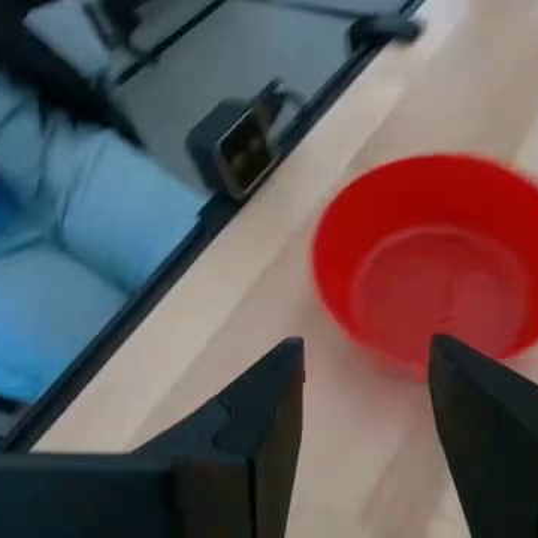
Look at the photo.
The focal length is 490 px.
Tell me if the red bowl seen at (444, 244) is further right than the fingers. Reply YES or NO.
YES.

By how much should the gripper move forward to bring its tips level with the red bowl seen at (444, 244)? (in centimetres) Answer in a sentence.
The axial distance from the jaws to the red bowl seen at (444, 244) is 16.2 cm.

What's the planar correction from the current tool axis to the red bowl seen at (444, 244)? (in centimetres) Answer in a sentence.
The in-plane displacement from the gripper axis to the red bowl seen at (444, 244) amounts to 6.0 cm to the right and 2.4 cm down.

